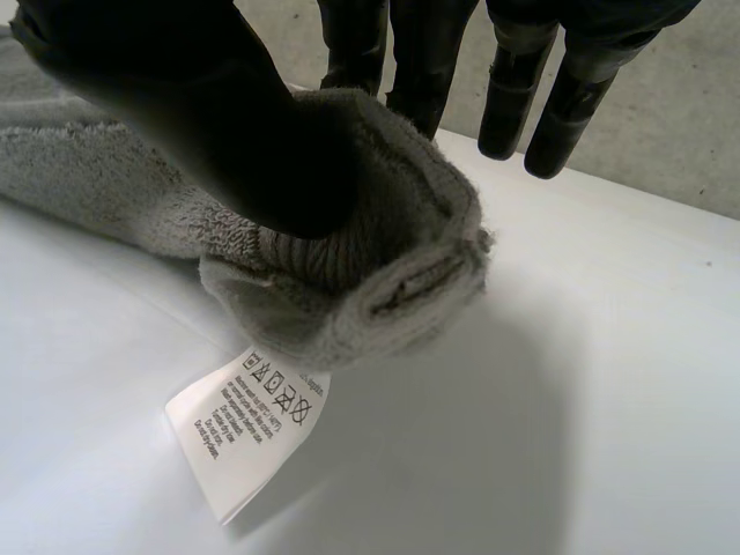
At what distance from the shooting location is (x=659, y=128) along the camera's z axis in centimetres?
51.5

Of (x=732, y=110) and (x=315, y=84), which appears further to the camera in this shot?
(x=315, y=84)

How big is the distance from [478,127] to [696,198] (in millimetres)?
272

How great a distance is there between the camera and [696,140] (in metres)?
0.50

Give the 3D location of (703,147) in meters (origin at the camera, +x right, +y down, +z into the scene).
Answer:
(0.374, -0.140, 0.500)

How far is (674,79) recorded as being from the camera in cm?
49.4

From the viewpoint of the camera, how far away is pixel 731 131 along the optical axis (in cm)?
48.4

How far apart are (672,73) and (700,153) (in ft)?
0.31

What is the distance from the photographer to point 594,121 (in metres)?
0.55

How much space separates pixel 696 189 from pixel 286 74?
60.7 centimetres

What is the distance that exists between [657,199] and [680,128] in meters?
0.08

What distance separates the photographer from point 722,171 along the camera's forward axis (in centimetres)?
49.9

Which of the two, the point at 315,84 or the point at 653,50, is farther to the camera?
the point at 315,84

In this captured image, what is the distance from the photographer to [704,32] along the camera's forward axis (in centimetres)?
46.9

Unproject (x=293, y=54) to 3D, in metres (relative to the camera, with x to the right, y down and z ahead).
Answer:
(-0.118, -0.354, 0.733)

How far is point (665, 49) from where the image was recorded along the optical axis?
489mm
